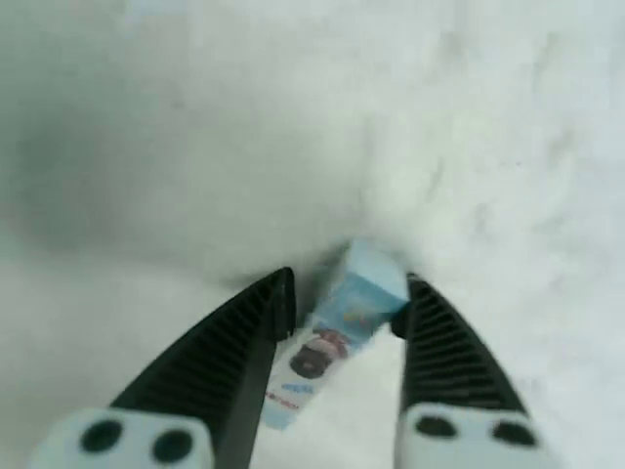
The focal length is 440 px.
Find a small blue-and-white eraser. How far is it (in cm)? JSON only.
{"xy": [337, 322], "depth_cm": 12.9}
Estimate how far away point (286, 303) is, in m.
0.130
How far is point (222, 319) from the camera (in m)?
0.113
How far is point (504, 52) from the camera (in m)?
0.120
